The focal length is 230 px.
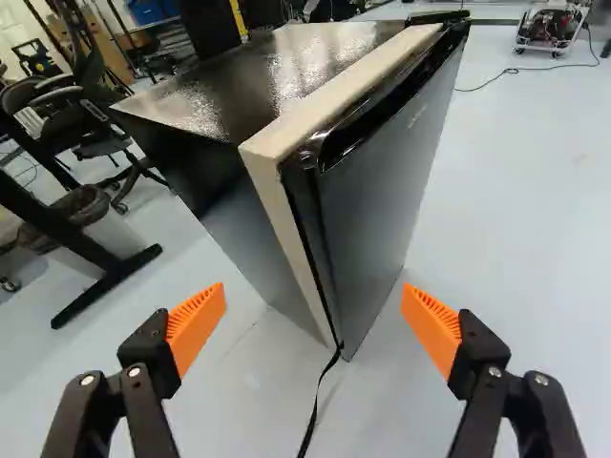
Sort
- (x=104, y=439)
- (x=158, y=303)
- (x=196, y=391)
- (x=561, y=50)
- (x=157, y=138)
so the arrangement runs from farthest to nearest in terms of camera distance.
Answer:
(x=561, y=50)
(x=158, y=303)
(x=196, y=391)
(x=157, y=138)
(x=104, y=439)

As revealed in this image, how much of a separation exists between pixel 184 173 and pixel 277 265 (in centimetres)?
21.8

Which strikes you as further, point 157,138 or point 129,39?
point 129,39

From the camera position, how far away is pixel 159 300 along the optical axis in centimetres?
104.4

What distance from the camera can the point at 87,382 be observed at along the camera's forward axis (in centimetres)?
9.6

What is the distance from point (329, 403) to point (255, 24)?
195.54 inches

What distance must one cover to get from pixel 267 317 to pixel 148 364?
2.815ft

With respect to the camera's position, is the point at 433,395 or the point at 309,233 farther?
the point at 433,395

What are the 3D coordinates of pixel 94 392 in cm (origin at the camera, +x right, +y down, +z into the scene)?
(-9.4, 6.6, 9.3)

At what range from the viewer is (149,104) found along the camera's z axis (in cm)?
33.1

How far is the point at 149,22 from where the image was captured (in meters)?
3.324

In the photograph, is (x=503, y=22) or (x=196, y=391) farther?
(x=503, y=22)

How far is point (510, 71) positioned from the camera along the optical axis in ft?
6.662

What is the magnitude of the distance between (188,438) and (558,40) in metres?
3.976

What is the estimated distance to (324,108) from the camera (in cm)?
23.2

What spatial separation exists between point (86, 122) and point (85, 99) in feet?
0.400

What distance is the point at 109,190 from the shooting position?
168.2cm

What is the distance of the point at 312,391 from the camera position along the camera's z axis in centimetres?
74.5

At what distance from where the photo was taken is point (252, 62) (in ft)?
1.254

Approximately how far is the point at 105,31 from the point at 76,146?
146.10 inches

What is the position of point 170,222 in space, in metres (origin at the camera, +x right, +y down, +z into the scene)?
(-0.871, -0.094, 1.366)

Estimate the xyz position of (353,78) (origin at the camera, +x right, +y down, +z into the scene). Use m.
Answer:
(0.046, -0.189, 0.269)

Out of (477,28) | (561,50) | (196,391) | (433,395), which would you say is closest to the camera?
(433,395)
